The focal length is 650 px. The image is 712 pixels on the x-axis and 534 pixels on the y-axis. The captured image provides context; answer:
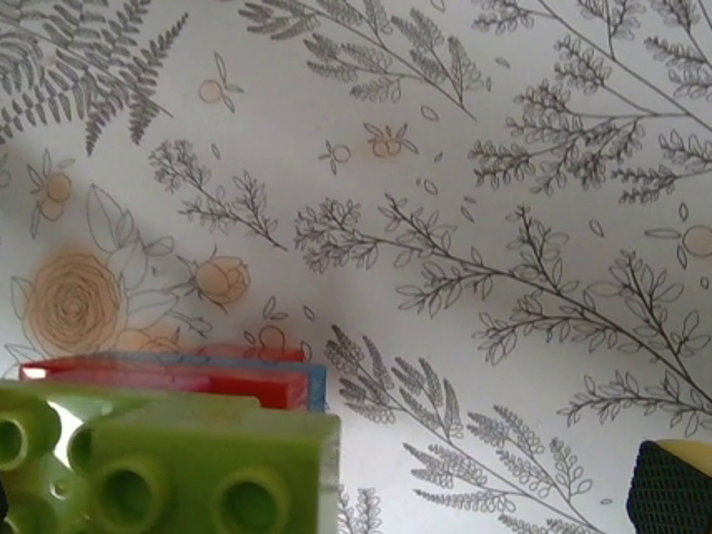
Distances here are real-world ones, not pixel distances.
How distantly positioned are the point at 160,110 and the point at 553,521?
7.17 inches

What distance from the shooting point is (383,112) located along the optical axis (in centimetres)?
20.9

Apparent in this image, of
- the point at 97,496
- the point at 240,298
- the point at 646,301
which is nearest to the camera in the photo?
the point at 97,496

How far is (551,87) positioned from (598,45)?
0.02 meters

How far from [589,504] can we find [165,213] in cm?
16.1

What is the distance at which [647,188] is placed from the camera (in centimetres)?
19.5

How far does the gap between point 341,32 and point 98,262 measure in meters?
0.12

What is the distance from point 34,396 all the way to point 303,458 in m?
0.05

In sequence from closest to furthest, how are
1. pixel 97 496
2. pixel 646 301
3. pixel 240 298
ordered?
pixel 97 496
pixel 646 301
pixel 240 298

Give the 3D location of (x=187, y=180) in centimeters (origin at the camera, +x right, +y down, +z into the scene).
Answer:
(-5.8, -3.0, 22.0)

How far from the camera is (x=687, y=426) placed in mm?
190

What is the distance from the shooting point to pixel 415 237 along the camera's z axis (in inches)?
8.10

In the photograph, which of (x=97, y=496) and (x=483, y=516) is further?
(x=483, y=516)

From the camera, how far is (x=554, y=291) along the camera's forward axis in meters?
0.20

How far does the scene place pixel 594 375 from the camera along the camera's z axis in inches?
7.69

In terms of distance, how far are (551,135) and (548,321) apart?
56mm

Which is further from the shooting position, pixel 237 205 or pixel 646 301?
pixel 237 205

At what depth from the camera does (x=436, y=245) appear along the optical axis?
20.5 centimetres

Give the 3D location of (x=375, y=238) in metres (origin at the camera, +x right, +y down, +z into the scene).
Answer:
(0.006, -0.009, 0.208)

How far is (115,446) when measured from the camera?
0.280ft

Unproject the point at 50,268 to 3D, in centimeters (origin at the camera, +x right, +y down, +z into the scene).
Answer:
(-11.1, 0.1, 22.8)

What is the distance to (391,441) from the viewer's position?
20.4 cm

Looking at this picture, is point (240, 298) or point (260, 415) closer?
point (260, 415)
